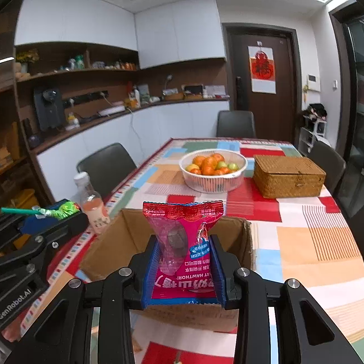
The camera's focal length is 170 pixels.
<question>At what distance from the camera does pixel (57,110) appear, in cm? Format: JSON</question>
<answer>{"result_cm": 105.4}</answer>
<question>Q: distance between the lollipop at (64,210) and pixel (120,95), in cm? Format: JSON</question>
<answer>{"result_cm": 224.0}</answer>
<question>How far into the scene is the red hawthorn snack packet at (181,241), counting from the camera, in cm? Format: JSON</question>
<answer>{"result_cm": 9.8}</answer>
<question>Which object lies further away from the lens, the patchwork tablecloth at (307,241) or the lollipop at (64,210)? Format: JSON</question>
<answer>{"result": "patchwork tablecloth"}</answer>
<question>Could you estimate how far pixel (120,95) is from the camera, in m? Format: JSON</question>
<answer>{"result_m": 1.931}</answer>
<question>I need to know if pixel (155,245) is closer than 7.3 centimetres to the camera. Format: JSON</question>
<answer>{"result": false}</answer>
